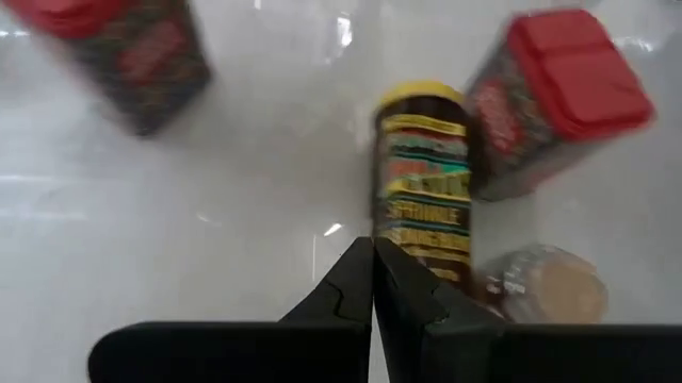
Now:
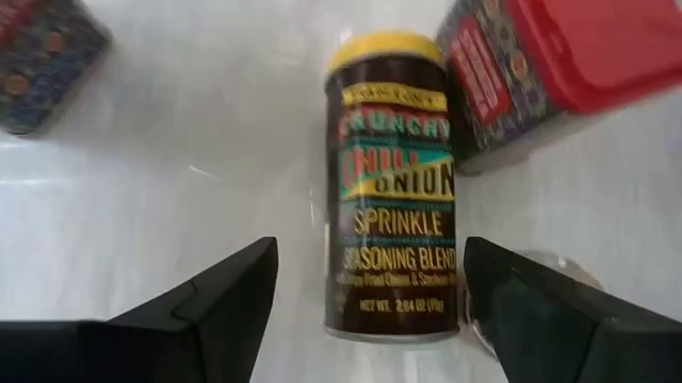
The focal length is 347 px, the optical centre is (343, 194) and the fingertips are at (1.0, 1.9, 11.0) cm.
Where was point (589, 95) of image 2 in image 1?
[581, 126]
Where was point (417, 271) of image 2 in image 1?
[436, 249]
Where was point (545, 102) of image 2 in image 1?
[549, 133]
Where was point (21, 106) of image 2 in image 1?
[150, 114]
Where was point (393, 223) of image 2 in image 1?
[420, 213]
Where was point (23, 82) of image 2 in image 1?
[159, 96]
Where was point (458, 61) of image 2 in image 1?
[482, 108]
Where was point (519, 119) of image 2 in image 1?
[529, 147]
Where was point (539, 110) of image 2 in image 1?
[545, 138]
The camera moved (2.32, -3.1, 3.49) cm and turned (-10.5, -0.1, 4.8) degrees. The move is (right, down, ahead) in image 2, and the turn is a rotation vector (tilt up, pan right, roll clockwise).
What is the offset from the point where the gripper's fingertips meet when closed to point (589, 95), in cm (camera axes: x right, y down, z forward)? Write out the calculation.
Match in image 1: (581, 126)
Lens distortion: small
With the camera's turn undone = (581, 126) rotated by (10.5, 0.1, -4.8) degrees = (587, 35)
Shift in y = 35 − 95 = -60 px
Pixels from centre = 35 − 194 = -159 px
Depth = (focal length × move down − pixels from centre × move ahead) ÷ shift = (347 × (-3.1) − (-159) × 3.49) ÷ (-60) = (-1075.7 − (-554.91)) ÷ (-60) = -520.79 ÷ (-60) = 8.7 cm
Right of the camera = (x − centre x) × depth ÷ focal length = (589 − 343) × 8.7 ÷ 347 = 6.2 cm
Down from the camera = (y − centre y) × depth ÷ focal length = (95 − 194) × 8.7 ÷ 347 = -2.5 cm
From the fingertips = (right, down, depth) − fingertips = (6.2, -2.5, 8.7) − (1.0, 1.9, 11.0) = (5.2, -4.4, -2.3) cm
Between the fingers? no
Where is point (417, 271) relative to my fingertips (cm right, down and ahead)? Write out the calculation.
Match in image 1: (436, 249)
Lens distortion: small
With the camera's turn undone = (436, 249) rotated by (10.5, 0.1, -4.8) degrees = (437, 177)
Shift in y = 177 − 271 = -94 px
Pixels from centre = 177 − 194 = -17 px
Depth = (focal length × move down − pixels from centre × move ahead) ÷ shift = (347 × (-3.1) − (-17) × 3.49) ÷ (-94) = (-1075.7 − (-59.33)) ÷ (-94) = -1016.37 ÷ (-94) = 10.8 cm
Right of the camera = (x − centre x) × depth ÷ focal length = (417 − 343) × 10.8 ÷ 347 = 2.3 cm
Down from the camera = (y − centre y) × depth ÷ focal length = (271 − 194) × 10.8 ÷ 347 = 2.4 cm
From the fingertips = (right, down, depth) − fingertips = (2.3, 2.4, 10.8) − (1.0, 1.9, 11.0) = (1.3, 0.5, -0.2) cm
Between the fingers? yes
